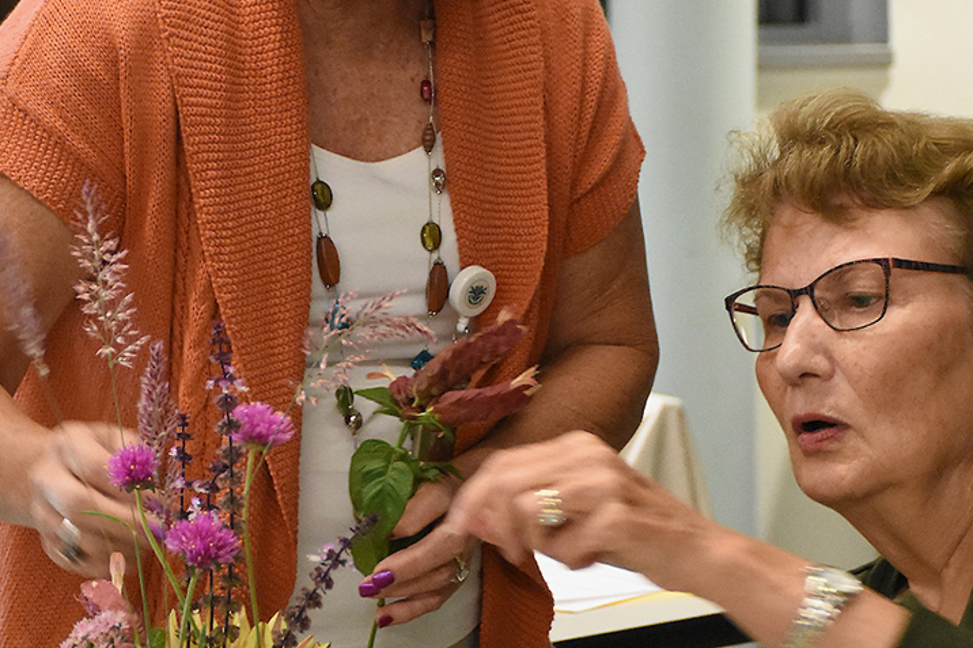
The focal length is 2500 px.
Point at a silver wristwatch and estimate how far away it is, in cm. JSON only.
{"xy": [816, 613], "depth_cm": 130.0}
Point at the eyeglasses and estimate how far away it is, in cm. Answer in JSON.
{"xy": [829, 299], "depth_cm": 158.0}
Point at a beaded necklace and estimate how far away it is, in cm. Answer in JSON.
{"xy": [434, 192], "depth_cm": 152.5}
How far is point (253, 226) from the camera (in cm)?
144.4
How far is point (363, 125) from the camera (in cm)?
152.6
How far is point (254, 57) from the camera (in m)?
1.461
